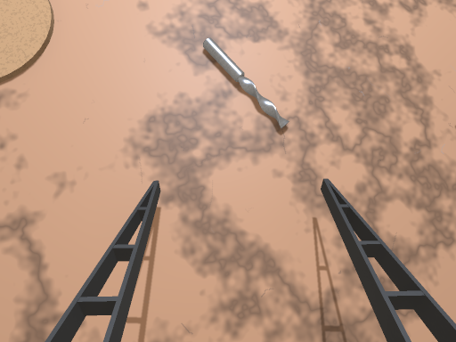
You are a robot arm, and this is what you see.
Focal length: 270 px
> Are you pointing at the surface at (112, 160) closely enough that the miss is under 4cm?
no
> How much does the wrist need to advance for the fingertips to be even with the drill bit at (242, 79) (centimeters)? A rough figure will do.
Along the gripper's pointing direction, the drill bit at (242, 79) lies ahead of the fingertips by 7cm.
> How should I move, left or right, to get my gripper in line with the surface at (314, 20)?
Relative to my fingers, the surface at (314, 20) is on my right.
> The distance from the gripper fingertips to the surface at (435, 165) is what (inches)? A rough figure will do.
The straight-line distance between the gripper tips and the surface at (435, 165) is 6in.
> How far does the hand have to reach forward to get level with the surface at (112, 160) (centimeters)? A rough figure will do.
Along the tool axis, the surface at (112, 160) sits beyond the tool tip by 2cm.
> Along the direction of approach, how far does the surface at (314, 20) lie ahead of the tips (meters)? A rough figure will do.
In the gripper's forward direction, the gap from the tips to the surface at (314, 20) measures 0.12m.
